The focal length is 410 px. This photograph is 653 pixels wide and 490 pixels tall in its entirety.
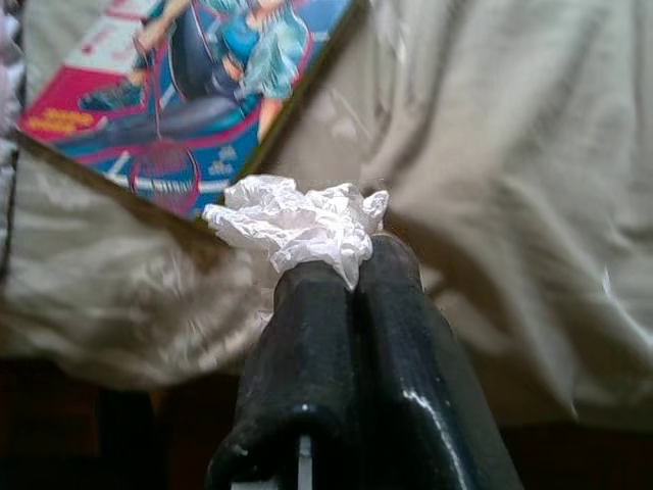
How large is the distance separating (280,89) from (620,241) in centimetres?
21.6

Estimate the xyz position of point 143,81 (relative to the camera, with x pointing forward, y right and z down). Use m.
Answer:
(0.240, -0.108, -0.097)

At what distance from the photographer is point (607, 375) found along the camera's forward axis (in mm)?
233

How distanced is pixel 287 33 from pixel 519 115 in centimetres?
14.8

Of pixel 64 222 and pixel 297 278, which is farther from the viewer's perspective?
pixel 64 222

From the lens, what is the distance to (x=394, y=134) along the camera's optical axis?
23.6cm

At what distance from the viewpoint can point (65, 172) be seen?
0.775ft

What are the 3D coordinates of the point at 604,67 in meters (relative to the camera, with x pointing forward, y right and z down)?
(0.251, 0.177, -0.110)

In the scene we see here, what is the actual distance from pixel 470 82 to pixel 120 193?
219 millimetres

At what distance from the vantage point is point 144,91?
0.784 ft

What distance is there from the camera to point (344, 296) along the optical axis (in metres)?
0.068

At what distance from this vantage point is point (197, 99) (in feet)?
0.773

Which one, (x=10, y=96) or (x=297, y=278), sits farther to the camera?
(x=10, y=96)

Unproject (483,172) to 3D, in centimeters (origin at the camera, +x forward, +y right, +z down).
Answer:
(22.7, 9.0, -4.0)

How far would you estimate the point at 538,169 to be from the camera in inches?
9.12

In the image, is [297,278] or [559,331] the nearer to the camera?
[297,278]

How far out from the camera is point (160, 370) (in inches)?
9.83

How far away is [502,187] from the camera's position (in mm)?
226

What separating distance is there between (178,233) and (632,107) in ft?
0.937

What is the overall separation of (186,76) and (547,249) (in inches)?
9.15

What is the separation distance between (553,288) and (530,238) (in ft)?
0.101
